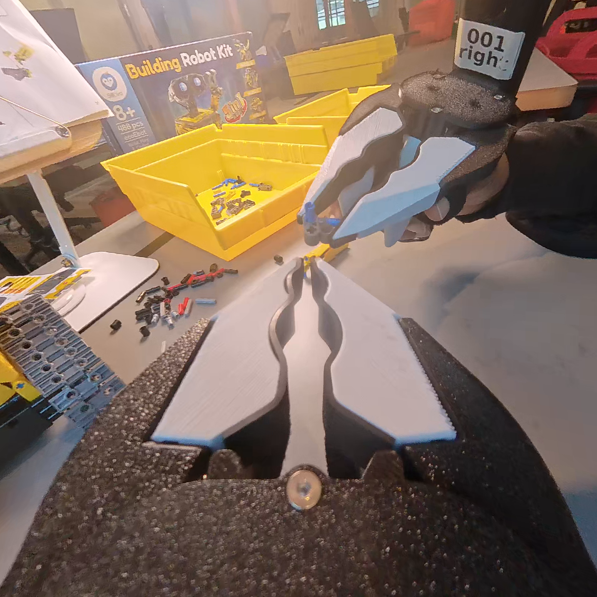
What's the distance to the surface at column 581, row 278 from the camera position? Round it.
Approximately 0.25 meters.
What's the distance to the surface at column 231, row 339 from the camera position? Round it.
Approximately 0.09 meters.
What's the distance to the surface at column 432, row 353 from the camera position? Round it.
Approximately 0.08 meters.
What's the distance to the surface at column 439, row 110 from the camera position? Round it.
Approximately 0.18 meters.
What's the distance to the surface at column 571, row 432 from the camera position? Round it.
Approximately 0.17 meters.
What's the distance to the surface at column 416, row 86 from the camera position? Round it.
Approximately 0.20 meters.
